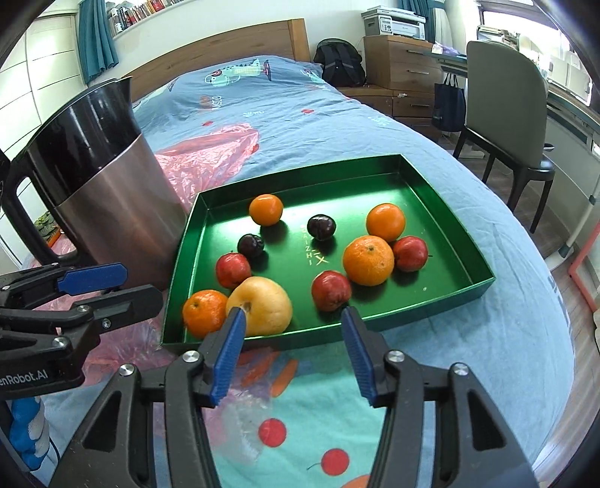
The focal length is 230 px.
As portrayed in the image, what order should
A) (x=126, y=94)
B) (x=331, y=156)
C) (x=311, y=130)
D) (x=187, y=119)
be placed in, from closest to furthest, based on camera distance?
(x=126, y=94)
(x=331, y=156)
(x=311, y=130)
(x=187, y=119)

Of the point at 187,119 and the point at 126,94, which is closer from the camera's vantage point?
the point at 126,94

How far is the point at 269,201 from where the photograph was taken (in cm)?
25.3

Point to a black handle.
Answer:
(25, 216)

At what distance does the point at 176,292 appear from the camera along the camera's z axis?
0.205 m

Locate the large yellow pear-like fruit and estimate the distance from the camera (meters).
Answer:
[263,306], 0.159 meters

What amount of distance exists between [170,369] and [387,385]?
3.01 inches

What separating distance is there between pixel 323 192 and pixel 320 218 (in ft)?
0.267

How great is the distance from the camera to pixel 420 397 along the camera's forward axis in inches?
2.08

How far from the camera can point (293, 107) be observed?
0.675 m

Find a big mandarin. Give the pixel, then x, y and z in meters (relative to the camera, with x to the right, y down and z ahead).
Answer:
[368,259], at (0.061, 0.006, 0.180)

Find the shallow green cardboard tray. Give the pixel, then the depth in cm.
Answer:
(484,272), 15.7 cm

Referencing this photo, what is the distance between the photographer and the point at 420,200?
257 millimetres

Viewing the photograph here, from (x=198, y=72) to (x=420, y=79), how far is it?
1.462 meters

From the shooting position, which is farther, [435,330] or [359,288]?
[359,288]

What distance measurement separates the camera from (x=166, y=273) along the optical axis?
0.235 meters

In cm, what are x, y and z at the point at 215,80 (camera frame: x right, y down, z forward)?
(-42.2, -92.5, 93.7)

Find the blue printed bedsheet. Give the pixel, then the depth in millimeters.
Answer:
(300,113), 604 millimeters

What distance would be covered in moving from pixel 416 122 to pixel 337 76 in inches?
25.91

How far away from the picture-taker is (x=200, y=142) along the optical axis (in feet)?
1.674

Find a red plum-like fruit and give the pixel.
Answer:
(331,291)

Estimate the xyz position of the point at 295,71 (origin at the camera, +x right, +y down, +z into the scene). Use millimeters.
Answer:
(11, -1015, 1006)

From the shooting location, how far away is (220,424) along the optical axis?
130 millimetres
